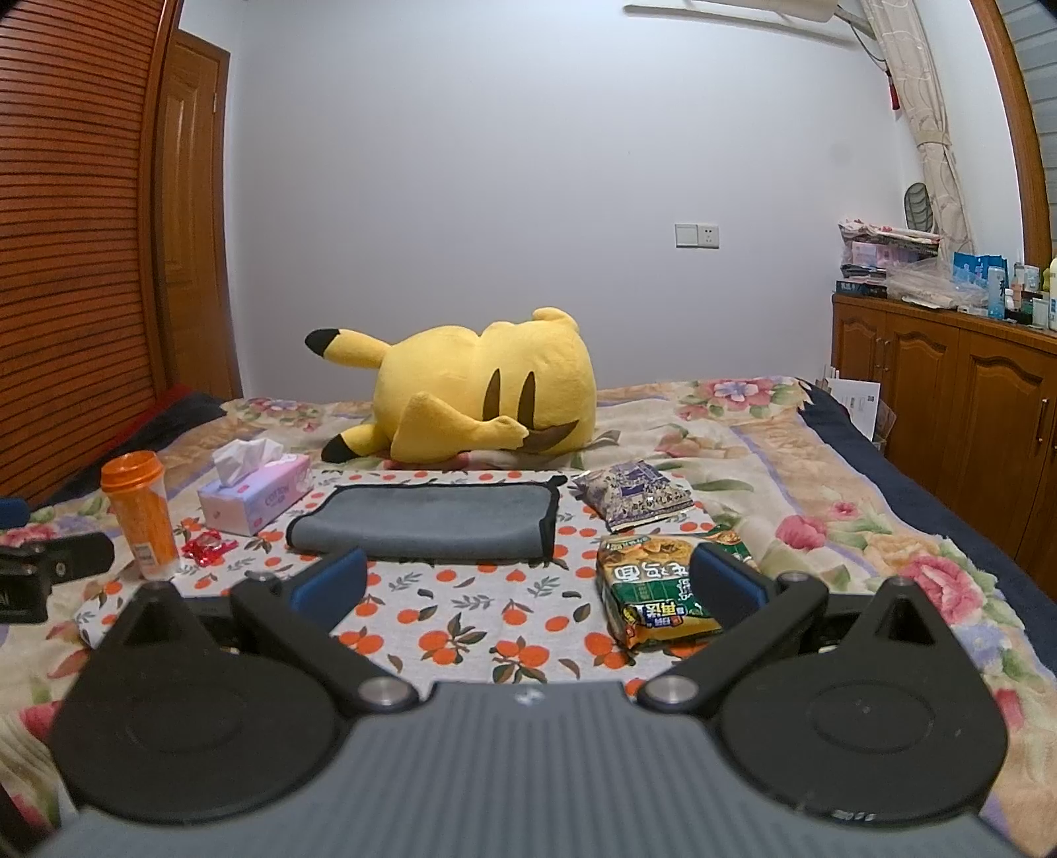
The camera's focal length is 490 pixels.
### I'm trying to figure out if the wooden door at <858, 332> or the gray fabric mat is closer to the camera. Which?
the gray fabric mat

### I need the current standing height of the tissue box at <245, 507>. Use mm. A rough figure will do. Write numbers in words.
forty-nine millimetres

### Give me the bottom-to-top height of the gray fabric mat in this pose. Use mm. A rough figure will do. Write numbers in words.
thirty-three millimetres

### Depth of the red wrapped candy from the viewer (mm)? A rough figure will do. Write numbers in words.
four hundred eighty millimetres

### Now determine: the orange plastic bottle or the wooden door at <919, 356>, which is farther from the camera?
the wooden door

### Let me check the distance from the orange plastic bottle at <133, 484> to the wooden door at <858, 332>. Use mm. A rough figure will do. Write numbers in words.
two thousand sixteen millimetres

